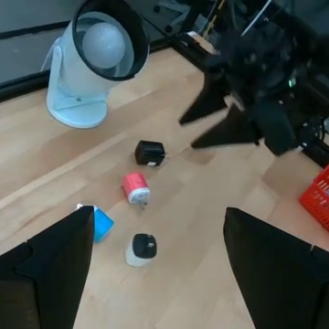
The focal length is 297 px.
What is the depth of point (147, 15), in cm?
308.0
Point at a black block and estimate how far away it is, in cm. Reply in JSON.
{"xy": [151, 152], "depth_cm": 47.5}
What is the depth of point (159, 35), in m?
2.87
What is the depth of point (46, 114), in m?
0.48
